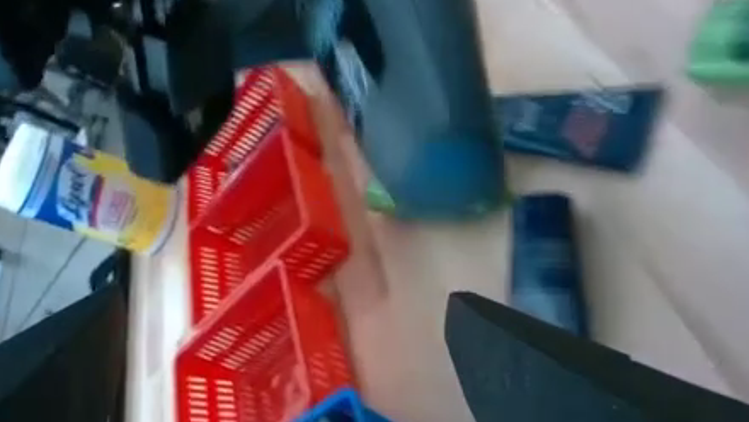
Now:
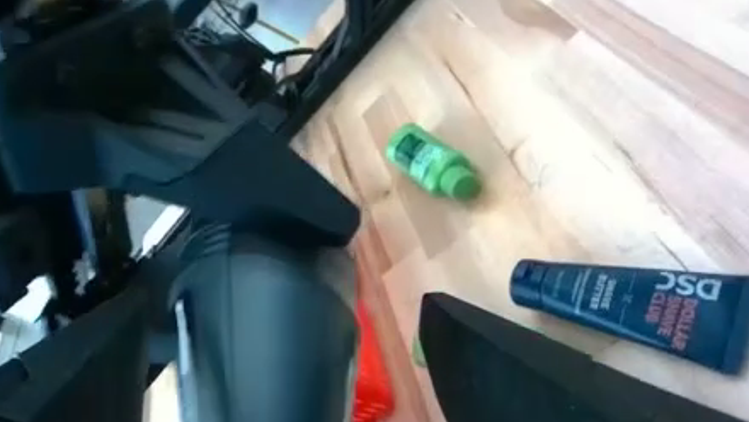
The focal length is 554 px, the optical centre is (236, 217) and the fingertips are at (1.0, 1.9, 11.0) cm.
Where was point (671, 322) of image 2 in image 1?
[585, 136]
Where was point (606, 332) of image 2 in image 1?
[529, 152]
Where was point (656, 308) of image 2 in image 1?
[574, 126]
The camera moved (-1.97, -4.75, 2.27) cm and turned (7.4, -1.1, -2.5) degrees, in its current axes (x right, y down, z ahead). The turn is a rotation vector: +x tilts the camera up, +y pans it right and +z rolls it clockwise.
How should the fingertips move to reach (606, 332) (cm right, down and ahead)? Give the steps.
In image 1: (529, 152)
Lens distortion: small
With the camera's turn undone = (529, 152) rotated by (-7.4, 1.1, 2.5) degrees = (542, 237)
Parallax in y = 237 - 332 = -95 px
Pixels from centre = 237 - 217 = 20 px
Depth = (focal length × move down - pixels from centre × move ahead) / parallax = (554 × (-4.75) - 20 × 2.27) / (-95) = (-2631.5 - 45.4) / (-95) = -2676.9 / (-95) = 28.2 cm
Right of the camera ≈ 19.1 cm
Down from the camera ≈ 6.0 cm
Offset = (right, down, depth) - fingertips = (19.1, 6.0, 28.2) - (1.0, 1.9, 11.0) = (18.1, 4.1, 17.2) cm
Between the fingers? no
